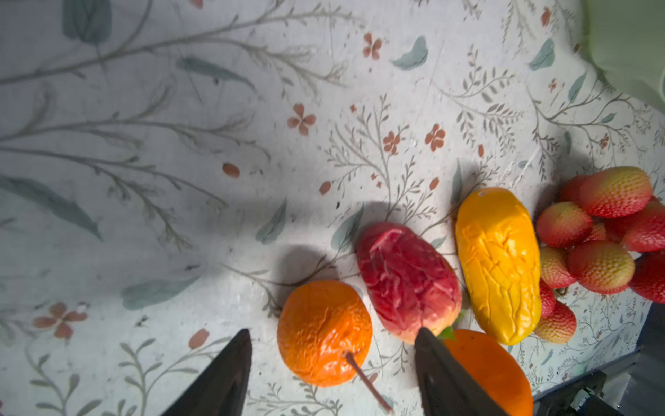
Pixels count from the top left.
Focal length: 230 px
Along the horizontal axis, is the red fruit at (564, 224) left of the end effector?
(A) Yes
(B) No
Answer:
(B) No
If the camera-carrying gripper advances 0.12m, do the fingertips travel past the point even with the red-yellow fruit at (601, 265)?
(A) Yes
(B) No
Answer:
(A) Yes
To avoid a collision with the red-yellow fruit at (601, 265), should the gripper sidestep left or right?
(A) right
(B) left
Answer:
(B) left
